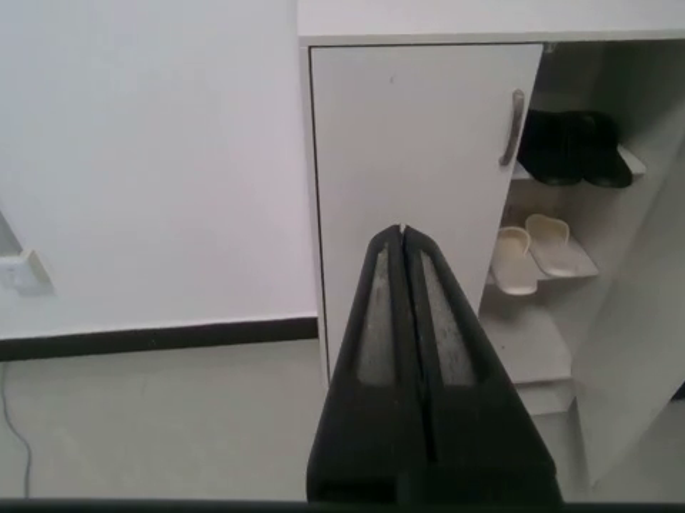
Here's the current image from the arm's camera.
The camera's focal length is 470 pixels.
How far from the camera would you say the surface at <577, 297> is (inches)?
Approximately 35 in.

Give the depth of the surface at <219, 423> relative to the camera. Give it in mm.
Estimated at 991 mm.

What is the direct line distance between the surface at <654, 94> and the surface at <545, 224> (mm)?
Roughly 280 mm in a straight line.

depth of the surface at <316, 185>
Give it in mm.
Approximately 558 mm.

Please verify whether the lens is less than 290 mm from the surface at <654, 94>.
Nope.

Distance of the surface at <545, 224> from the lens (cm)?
Close to 86 cm.

